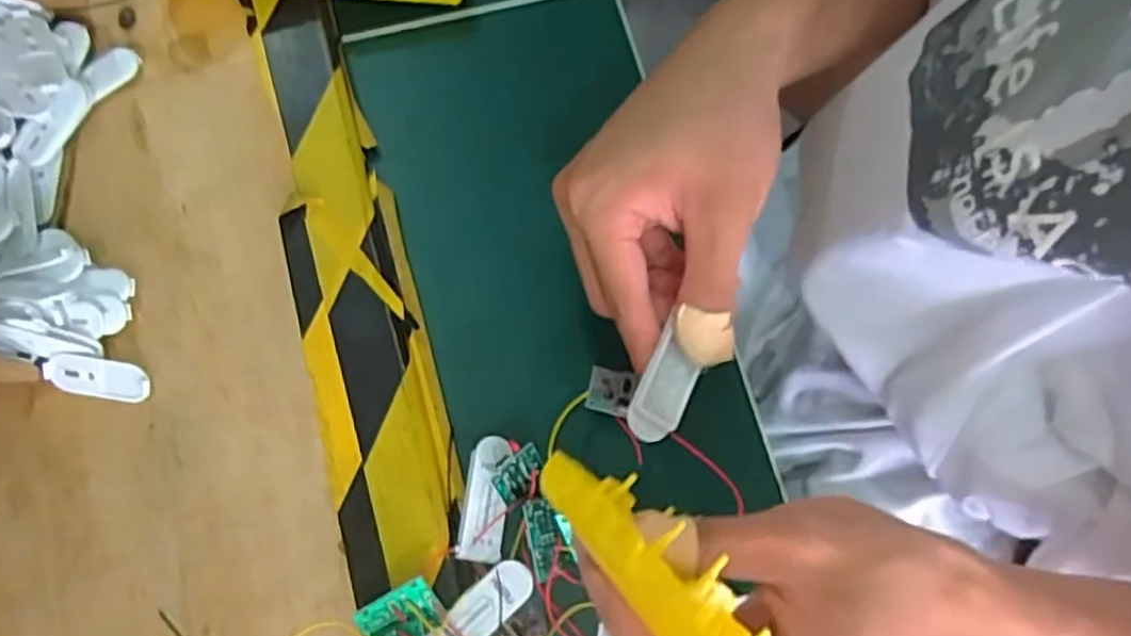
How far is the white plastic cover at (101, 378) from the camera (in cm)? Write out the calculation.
Opposite edges: (38, 367), (150, 387)
Physical span ~ 5.4 cm
Span in pixels = sqrt((150 - 38)**2 + (387 - 367)**2) = 114 px
Focal length ~ 760 px
Depth = focal length * physical span / span in pixels = 760 * 5.4 / 114 = 36.0 cm
